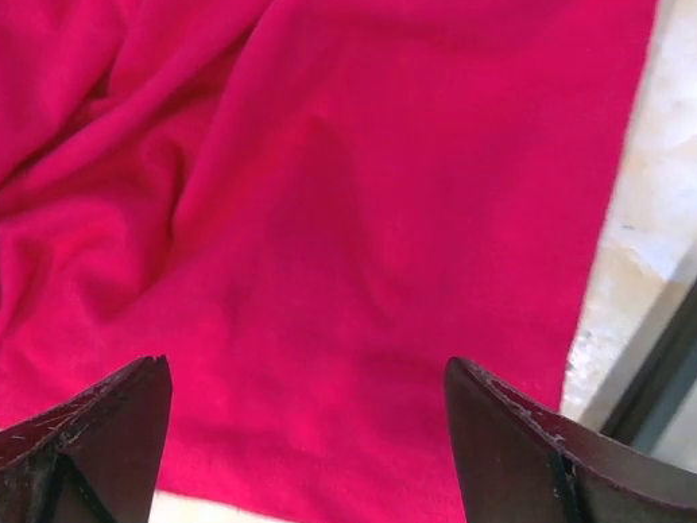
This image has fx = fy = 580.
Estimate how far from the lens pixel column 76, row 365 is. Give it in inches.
7.6 in.

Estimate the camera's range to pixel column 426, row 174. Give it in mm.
186 mm.

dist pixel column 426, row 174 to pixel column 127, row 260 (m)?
0.099 m.

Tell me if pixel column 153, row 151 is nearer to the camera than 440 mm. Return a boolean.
True

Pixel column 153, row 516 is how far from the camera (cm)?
21.0 cm.

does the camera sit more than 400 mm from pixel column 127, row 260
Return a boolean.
False

